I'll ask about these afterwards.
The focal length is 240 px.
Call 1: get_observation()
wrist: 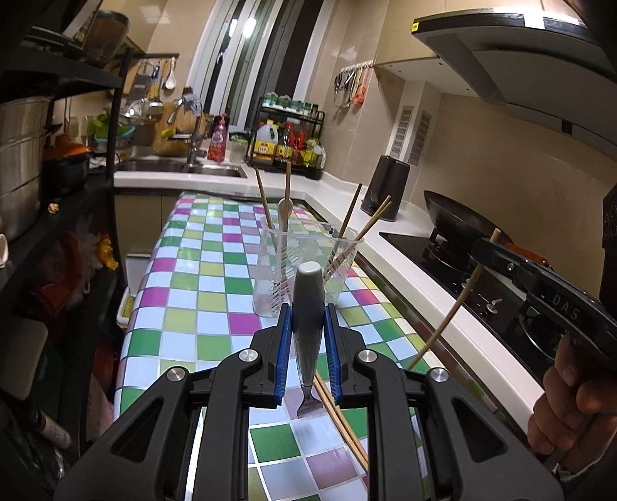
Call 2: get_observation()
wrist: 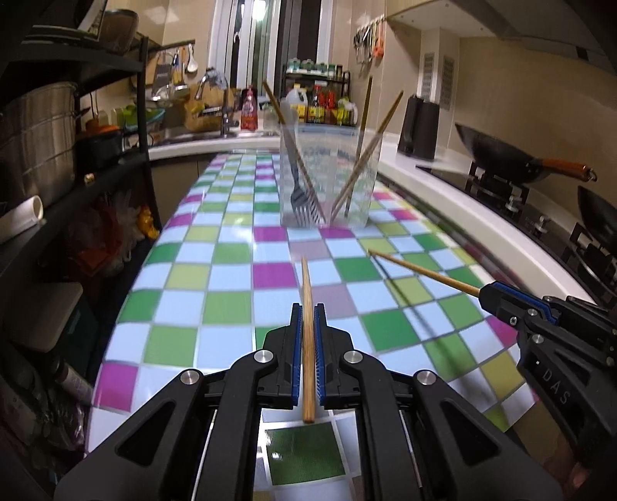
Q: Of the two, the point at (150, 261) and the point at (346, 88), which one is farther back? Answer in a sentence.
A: The point at (346, 88) lies farther out.
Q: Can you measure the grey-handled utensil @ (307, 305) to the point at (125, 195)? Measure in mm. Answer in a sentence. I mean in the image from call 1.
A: It's about 942mm.
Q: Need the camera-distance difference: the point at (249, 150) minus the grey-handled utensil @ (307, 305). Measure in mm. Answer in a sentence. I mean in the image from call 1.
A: The point at (249, 150) is farther by 1146mm.
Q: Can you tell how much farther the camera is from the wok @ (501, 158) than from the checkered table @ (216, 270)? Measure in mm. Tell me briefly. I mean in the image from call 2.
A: Something like 149mm.
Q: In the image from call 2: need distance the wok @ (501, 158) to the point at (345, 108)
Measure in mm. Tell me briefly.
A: 953mm
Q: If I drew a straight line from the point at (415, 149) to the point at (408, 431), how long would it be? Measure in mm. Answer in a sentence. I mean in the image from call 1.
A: I get 1244mm.
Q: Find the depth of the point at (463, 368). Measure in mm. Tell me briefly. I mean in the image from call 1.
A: 340mm or so.
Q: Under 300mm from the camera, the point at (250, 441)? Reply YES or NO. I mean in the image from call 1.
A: YES.
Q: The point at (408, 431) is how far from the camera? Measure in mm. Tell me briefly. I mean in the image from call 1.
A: About 44mm.
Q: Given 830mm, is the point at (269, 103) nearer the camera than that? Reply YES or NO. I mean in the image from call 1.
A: NO.
